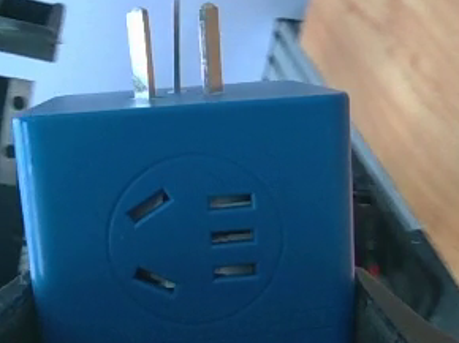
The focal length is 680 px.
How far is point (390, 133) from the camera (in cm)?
50.9
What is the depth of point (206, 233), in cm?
11.6
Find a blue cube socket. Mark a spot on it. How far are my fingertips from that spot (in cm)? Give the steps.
Where the fingertips would meet: pixel (204, 278), depth ≈ 14.9 cm
Blue cube socket: pixel (184, 184), depth ≈ 11.4 cm
Ahead = object depth − fingertip depth = 11.4 − 14.9 = -3.5 cm
Right of the fingertips ≈ -0.2 cm
Down from the fingertips ≈ -2.0 cm
Total distance = √(ahead² + right² + down²) = √((-3.5)² + (-0.2)² + (-2.0)²) = 4.0 cm
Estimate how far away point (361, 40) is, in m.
0.558
